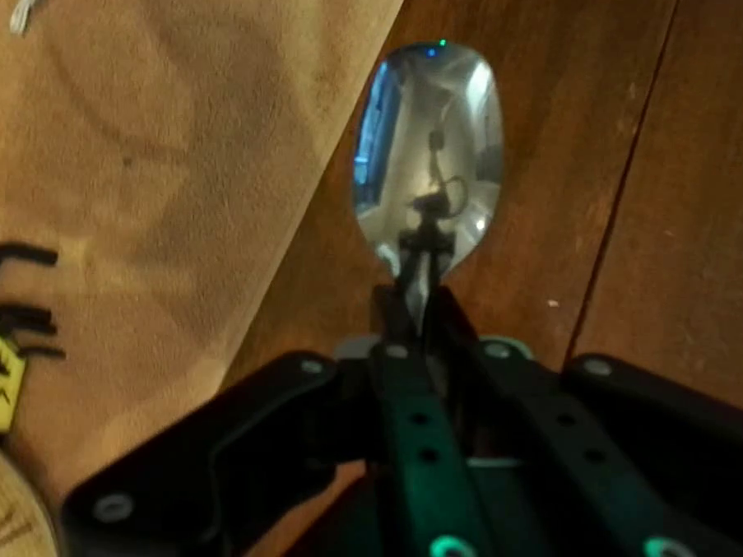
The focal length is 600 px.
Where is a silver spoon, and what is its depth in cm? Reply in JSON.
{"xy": [428, 159], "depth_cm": 16.3}
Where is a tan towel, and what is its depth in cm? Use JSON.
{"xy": [117, 138], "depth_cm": 39.1}
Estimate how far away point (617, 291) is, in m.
0.34
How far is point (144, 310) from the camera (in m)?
0.38
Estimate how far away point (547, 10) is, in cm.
35.5
